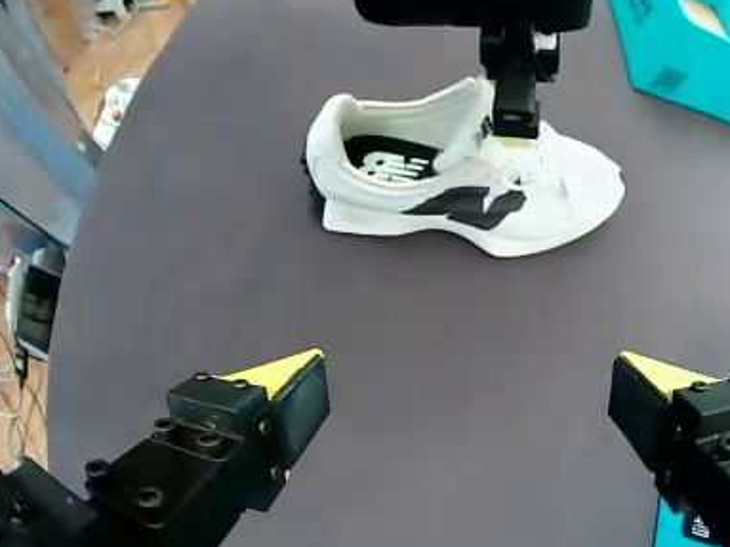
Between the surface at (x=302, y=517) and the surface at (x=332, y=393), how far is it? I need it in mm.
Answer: Close to 119 millimetres.
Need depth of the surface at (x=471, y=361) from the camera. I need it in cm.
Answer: About 33 centimetres.
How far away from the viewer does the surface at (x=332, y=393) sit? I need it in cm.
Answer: It's about 33 centimetres away.
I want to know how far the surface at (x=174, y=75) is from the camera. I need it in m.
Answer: I'd say 0.42 metres.
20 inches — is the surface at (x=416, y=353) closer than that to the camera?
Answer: Yes.
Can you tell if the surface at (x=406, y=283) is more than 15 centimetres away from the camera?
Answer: Yes.
